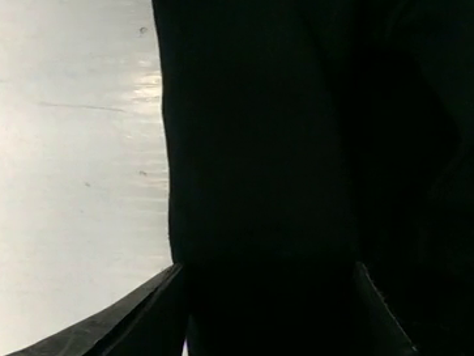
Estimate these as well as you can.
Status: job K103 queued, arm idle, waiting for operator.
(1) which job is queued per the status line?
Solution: Job K103 is queued.
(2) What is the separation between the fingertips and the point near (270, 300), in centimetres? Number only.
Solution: 1
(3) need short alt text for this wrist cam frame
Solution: Dark, fabric-like material lying over a pale, scuffed surface.
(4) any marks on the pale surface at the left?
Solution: Yes, it has a thin scratch line and a few small specks.
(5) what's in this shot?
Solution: A close-up of something very dark that looks like fabric, covering most of a pale surface, with dark gripper fingers at the bottom edge.
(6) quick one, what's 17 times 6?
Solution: 102
